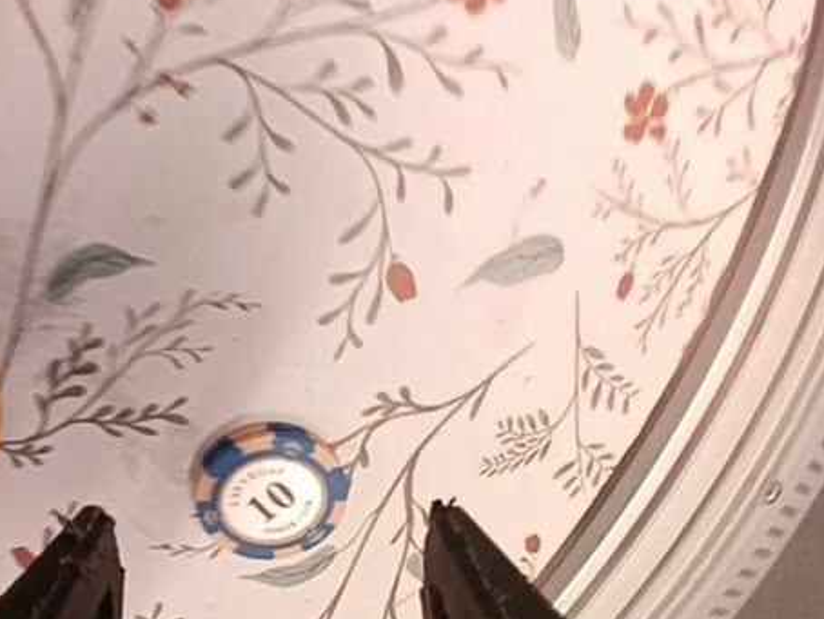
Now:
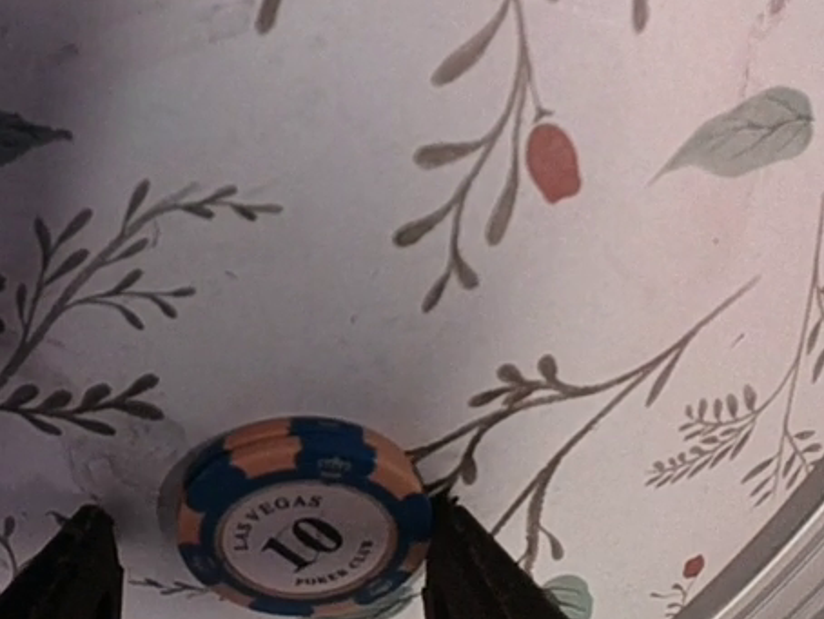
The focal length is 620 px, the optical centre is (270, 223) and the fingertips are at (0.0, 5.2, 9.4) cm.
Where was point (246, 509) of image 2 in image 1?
[239, 476]
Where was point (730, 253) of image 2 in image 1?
[513, 328]
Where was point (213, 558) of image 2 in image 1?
[216, 512]
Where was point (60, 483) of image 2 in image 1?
[116, 472]
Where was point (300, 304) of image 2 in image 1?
[269, 355]
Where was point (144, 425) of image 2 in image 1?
[176, 429]
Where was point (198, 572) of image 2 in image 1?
[206, 524]
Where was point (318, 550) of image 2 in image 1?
[280, 506]
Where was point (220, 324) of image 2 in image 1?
[226, 366]
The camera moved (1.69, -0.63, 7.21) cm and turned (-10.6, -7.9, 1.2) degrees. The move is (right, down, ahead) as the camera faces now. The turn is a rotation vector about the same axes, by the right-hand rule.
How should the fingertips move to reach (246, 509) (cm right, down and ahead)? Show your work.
In image 1: (239, 476)
Lens distortion: large, but it mostly cancels out here
Without the rotation = (239, 476) rotated by (10.6, 7.9, -1.2) degrees = (328, 350)
Disparity in y = 350 − 509 = -159 px
Pixels from centre = 350 − 223 = 127 px
Depth = (focal length × move down − pixels from centre × move ahead) / disparity = (620 × (-0.63) − 127 × 7.21) / (-159) = (-390.6 − 915.67) / (-159) = -1306.27 / (-159) = 8.2 cm
Right of the camera ≈ -0.4 cm
Down from the camera ≈ 4.1 cm
Offset = (right, down, depth) − fingertips = (-0.4, 4.1, 8.2) − (0.0, 5.2, 9.4) = (-0.4, -1.1, -1.2) cm
Between the fingers? maybe
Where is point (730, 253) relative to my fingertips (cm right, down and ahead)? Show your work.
In image 1: (513, 328)
Lens distortion: too large to triangulate
Depth ≈ 7.5 cm
Right of the camera ≈ 6.9 cm
Down from the camera ≈ 0.4 cm
Offset = (right, down, depth) − fingertips = (6.9, 0.4, 7.5) − (0.0, 5.2, 9.4) = (6.9, -4.8, -1.9) cm
Between the fingers? no
